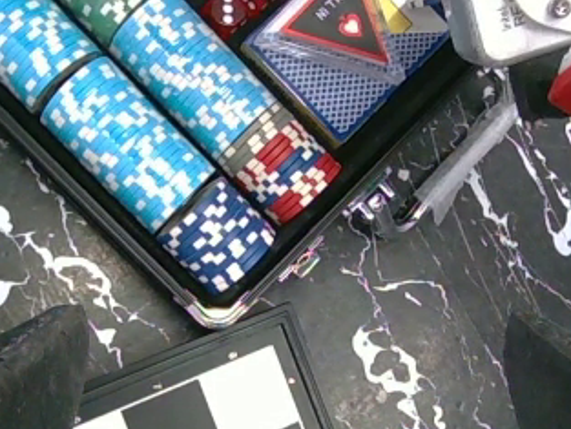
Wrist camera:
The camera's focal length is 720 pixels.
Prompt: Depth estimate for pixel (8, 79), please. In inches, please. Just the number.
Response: 11.6

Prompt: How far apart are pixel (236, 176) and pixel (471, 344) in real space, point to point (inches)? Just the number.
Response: 6.1

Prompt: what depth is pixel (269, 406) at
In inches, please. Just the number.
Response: 12.5

